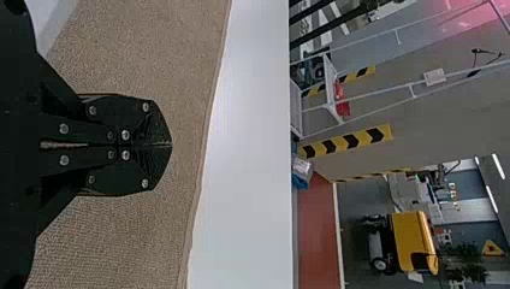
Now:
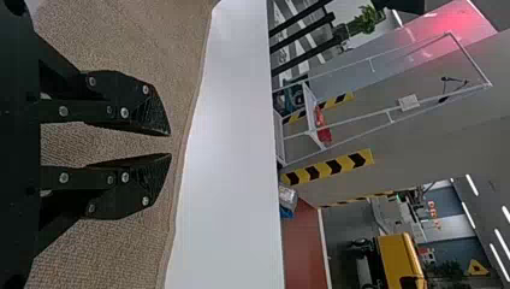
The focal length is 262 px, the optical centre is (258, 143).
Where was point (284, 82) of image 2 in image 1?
[305, 54]
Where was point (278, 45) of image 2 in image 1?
[300, 14]
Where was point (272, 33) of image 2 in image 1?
[294, 2]
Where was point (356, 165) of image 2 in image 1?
[374, 140]
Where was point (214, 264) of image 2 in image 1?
[230, 201]
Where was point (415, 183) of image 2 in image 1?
[434, 161]
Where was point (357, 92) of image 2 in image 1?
[381, 65]
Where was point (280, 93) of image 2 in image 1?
[300, 65]
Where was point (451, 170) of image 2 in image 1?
[475, 148]
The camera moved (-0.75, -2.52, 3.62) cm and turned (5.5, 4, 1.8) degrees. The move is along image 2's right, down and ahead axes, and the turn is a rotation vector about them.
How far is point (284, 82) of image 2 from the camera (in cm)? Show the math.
Same point in image 1: (305, 54)
Lens distortion: small
Without the rotation = (305, 54) rotated by (-5.5, -4, -1.8) degrees = (283, 81)
Parallax in x = 283 - 284 = -1 px, too small to triangulate
Estimated depth ≈ 300.9 cm
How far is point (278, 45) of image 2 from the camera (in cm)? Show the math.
Same point in image 1: (300, 14)
Lens distortion: small
Without the rotation = (300, 14) rotated by (-5.5, -4, -1.8) degrees = (277, 44)
Parallax in x = 277 - 278 = -1 px, too small to triangulate
Estimated depth ≈ 240.7 cm
